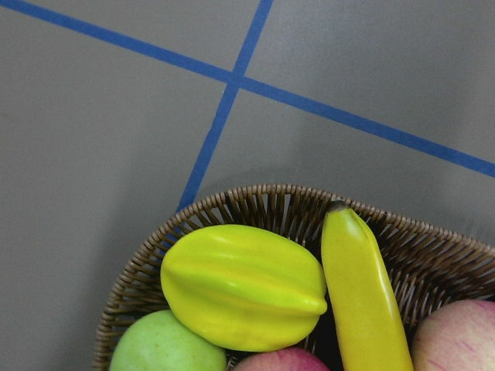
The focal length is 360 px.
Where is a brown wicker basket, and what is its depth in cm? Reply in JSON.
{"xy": [437, 266], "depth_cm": 24.9}
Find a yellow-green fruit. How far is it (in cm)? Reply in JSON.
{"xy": [244, 286], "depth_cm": 20.0}
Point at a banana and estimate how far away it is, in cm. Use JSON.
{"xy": [372, 339], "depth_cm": 20.5}
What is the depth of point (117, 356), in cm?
21.3
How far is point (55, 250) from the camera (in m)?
0.279
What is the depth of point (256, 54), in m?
0.286
